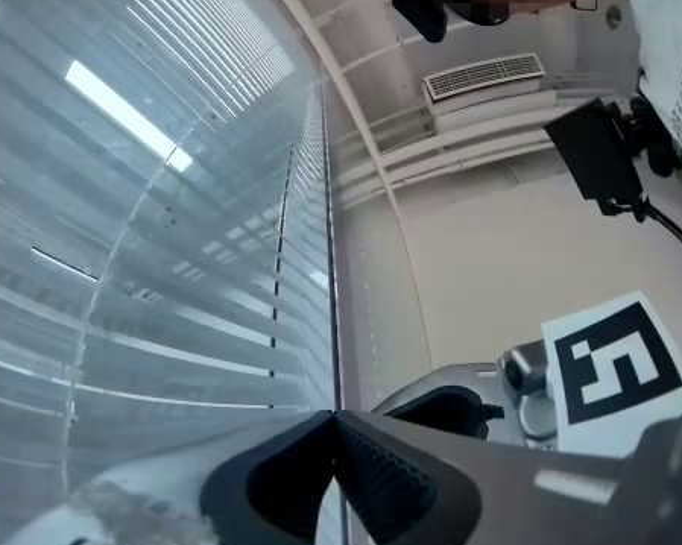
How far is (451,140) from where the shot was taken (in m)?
1.366

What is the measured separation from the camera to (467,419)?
13.2cm

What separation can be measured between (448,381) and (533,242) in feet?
5.712

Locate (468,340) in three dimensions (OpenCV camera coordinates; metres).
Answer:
(0.752, 0.390, 1.231)

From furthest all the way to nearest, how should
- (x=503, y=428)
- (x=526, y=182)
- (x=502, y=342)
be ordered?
1. (x=526, y=182)
2. (x=502, y=342)
3. (x=503, y=428)

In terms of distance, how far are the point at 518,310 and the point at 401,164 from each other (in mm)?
1199

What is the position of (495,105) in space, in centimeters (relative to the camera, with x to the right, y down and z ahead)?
(108.2, -116.1, 125.7)

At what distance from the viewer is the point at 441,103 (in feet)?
4.239

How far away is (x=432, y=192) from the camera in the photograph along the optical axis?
179.4 cm

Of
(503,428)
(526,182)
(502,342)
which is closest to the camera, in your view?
(503,428)

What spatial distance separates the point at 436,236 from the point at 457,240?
0.500ft

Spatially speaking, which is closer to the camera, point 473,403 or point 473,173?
point 473,403

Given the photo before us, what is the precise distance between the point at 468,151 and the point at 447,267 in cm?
84.7

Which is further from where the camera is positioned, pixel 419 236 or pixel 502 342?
pixel 419 236

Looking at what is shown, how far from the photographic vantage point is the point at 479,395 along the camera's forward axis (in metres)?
0.128

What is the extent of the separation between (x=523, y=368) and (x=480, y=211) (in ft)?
5.973

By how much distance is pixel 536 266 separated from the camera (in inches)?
49.78

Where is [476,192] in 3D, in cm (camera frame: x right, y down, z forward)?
(107.0, -64.3, 166.0)

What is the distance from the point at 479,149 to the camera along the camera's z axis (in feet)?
4.668

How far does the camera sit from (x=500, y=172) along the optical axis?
5.453 ft

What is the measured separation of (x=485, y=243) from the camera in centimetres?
145.7

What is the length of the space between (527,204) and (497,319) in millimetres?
952
